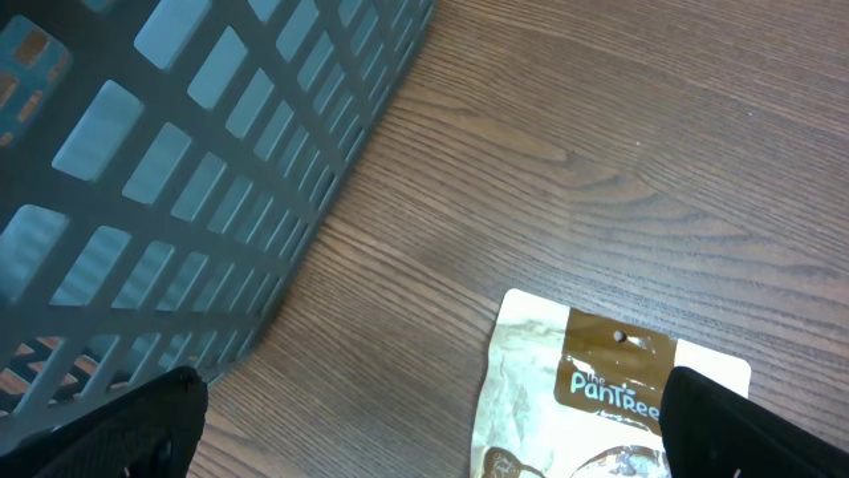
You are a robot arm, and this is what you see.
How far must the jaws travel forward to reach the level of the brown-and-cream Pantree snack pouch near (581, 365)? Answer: 133 millimeters
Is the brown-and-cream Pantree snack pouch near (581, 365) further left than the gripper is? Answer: nope
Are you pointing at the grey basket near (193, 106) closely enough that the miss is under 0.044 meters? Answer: nope
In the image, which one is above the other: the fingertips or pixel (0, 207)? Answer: pixel (0, 207)
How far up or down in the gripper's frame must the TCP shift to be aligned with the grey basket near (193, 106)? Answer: up by 50 millimeters
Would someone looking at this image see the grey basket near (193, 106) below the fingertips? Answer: nope
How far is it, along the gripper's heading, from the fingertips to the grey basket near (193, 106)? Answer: 72 millimeters
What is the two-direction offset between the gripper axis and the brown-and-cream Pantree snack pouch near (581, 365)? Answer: right by 96 millimeters / down by 114 millimeters
